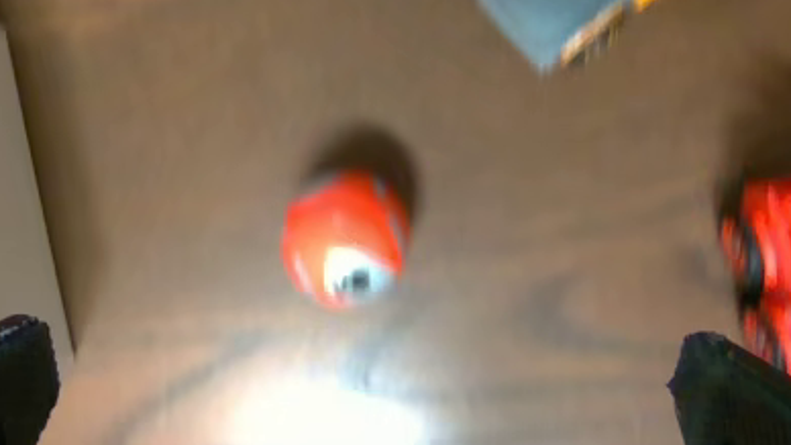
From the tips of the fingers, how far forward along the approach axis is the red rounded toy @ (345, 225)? Something like 0.170 m.
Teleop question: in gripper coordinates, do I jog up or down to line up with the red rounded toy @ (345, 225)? Shift down.
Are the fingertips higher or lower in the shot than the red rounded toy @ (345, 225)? The fingertips are lower in the shot.
